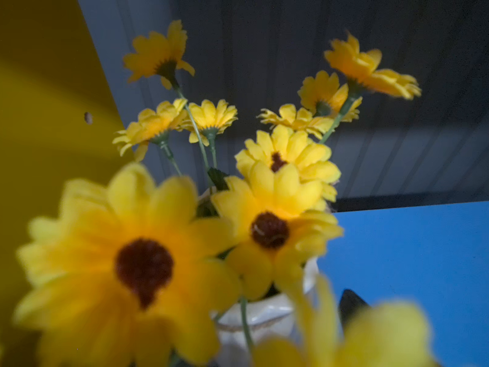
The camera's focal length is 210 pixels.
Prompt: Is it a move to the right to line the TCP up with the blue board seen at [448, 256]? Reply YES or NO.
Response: YES

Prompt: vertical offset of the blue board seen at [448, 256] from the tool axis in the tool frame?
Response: down 0.059 m

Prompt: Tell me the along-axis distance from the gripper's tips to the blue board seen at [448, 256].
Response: 0.083 m

